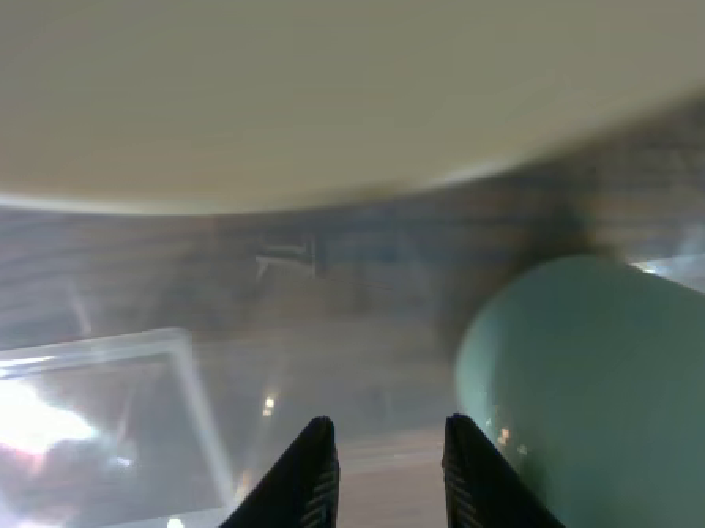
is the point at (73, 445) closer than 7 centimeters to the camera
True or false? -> false
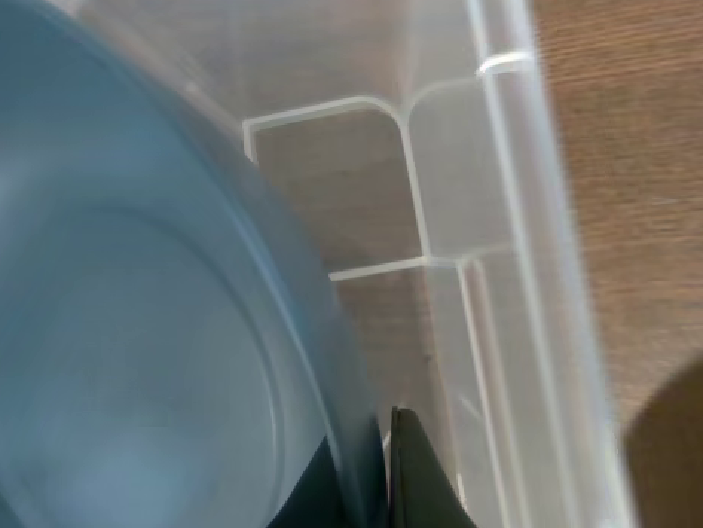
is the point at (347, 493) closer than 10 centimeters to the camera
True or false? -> true
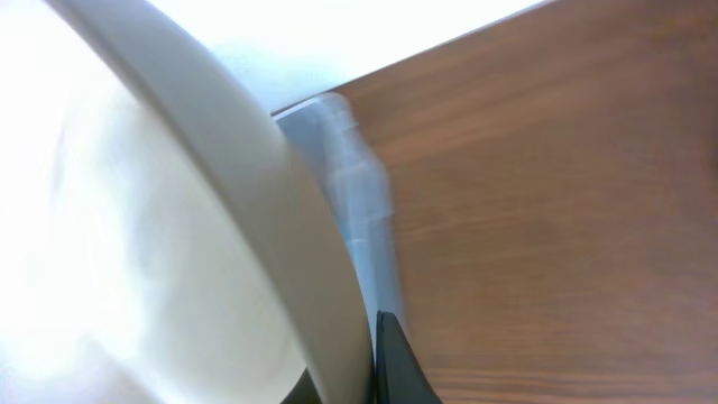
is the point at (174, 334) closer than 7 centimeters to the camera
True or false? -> false
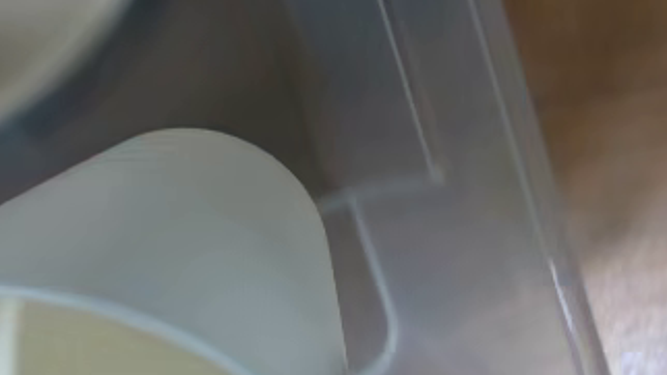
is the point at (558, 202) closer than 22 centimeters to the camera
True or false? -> false
